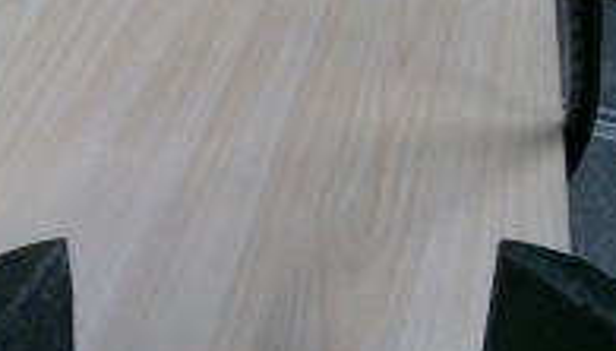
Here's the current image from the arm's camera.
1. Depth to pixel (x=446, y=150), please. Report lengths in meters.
0.271
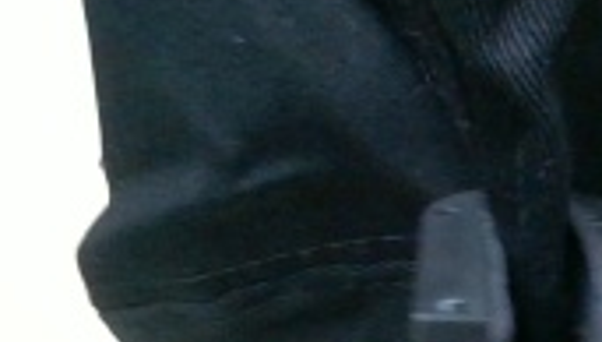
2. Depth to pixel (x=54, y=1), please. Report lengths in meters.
0.436
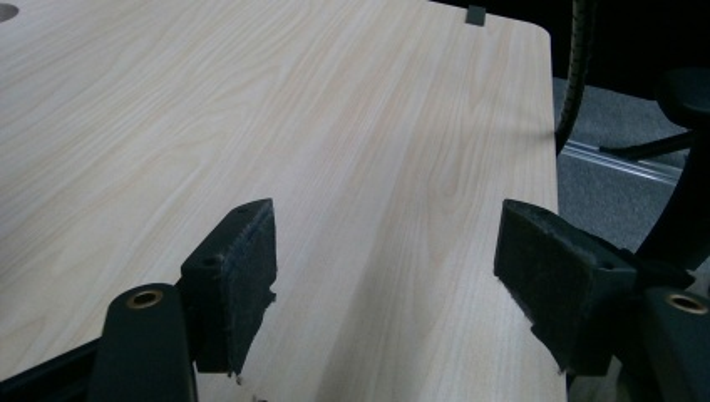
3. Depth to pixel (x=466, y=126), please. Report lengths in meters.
0.285
